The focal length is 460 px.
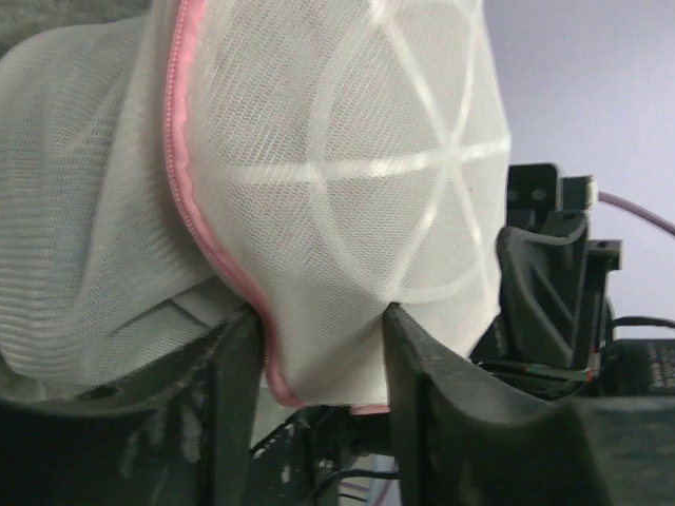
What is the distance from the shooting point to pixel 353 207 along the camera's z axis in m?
0.12

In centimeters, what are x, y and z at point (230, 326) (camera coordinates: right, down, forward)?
(-2.7, 1.9, 11.5)

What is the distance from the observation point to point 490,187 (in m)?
0.16

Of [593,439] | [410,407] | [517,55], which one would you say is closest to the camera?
[593,439]

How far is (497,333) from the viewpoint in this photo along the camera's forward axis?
0.22m

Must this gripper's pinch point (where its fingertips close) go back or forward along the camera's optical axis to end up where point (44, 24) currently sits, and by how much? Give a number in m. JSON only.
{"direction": "forward", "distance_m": 0.033}

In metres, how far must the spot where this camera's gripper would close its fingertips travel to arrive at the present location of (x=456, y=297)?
0.05

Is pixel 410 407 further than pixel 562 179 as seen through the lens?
No

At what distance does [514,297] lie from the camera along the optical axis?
193 mm

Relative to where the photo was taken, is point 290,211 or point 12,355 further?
point 12,355

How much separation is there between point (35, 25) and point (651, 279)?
25.66 inches

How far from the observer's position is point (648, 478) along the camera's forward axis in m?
0.03

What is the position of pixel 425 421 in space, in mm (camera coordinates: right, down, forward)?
(15, 29, 77)

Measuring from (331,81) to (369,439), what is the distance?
1.195 ft

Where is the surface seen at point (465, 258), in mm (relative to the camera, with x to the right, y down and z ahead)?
(43, 2, 153)

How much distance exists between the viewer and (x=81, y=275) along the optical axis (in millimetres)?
137

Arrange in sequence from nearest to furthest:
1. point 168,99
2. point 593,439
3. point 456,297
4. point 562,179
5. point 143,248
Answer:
point 593,439 → point 168,99 → point 143,248 → point 456,297 → point 562,179

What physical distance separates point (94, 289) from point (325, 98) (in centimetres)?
8.7

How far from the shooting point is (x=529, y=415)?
0.06 meters

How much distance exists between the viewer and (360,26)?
11.7 cm

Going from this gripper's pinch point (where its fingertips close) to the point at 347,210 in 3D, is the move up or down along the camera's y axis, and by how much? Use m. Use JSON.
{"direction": "up", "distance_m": 0.030}

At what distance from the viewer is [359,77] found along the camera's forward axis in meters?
0.12

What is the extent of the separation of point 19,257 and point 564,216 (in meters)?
0.26

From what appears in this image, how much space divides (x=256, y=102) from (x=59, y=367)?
108mm

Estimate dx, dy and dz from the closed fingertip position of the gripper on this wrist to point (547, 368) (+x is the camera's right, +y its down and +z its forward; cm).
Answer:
(10.7, 3.8, 7.0)

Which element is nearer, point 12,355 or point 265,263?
point 265,263

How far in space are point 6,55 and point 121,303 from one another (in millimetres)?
106
